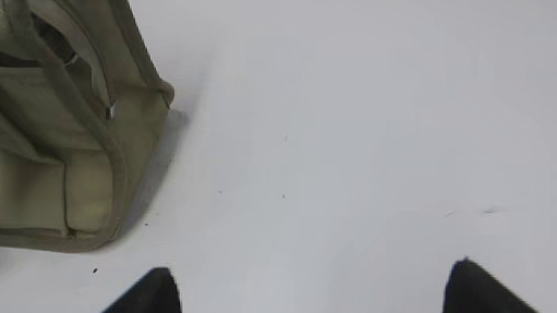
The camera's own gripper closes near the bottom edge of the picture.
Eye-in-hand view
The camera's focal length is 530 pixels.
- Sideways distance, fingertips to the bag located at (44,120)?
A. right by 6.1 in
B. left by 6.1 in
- B.
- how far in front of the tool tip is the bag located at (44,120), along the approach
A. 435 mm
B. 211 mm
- B.
